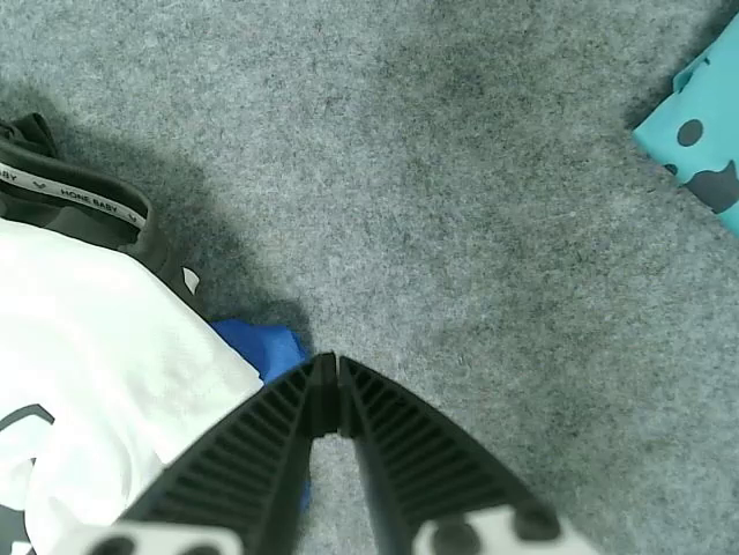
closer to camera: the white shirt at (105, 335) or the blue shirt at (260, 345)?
The white shirt.
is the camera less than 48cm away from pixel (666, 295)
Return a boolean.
True
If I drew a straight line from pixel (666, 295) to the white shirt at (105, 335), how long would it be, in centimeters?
24.2cm.
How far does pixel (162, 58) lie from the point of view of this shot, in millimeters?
247mm.
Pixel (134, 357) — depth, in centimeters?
18.3cm.
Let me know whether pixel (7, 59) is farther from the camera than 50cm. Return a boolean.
False
